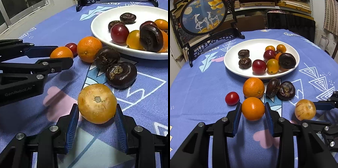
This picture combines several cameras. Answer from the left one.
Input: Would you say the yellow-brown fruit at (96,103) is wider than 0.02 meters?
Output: yes
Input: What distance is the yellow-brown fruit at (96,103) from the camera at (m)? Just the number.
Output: 0.109
